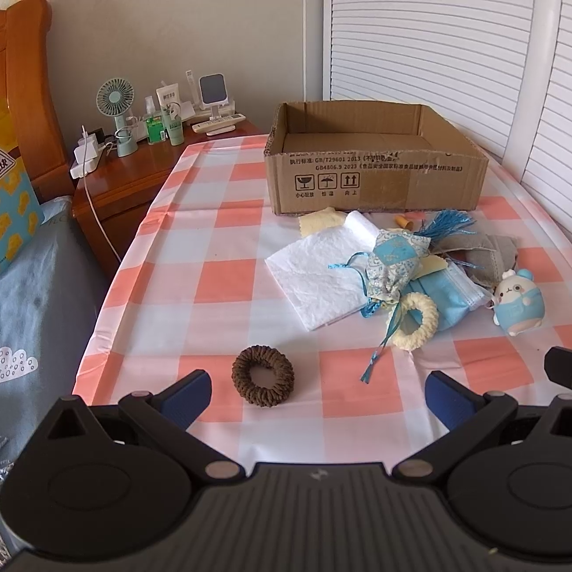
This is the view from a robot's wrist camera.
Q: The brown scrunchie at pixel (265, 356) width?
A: The brown scrunchie at pixel (265, 356): about 4.4 centimeters.
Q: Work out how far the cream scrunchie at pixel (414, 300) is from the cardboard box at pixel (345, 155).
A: My estimate is 16.8 centimeters.
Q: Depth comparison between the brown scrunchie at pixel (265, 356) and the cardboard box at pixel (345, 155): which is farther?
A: The cardboard box is deeper.
